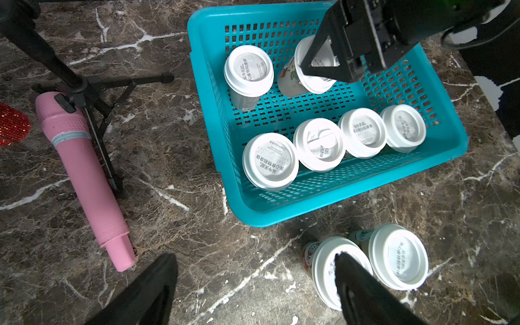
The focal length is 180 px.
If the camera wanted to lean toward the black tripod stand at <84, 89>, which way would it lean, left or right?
Left
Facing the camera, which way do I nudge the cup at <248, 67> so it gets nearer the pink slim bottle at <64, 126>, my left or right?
Right
